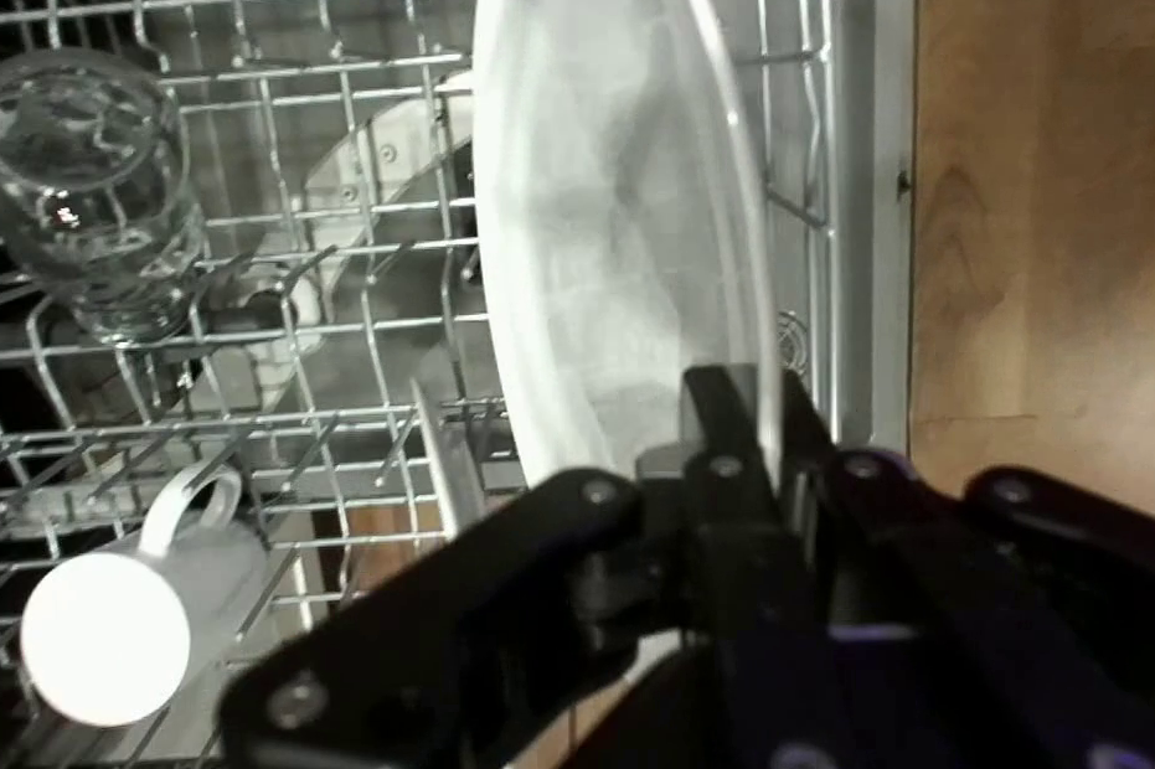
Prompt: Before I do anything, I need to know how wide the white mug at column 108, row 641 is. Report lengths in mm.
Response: 76 mm

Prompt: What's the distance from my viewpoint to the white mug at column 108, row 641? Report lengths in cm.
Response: 44 cm

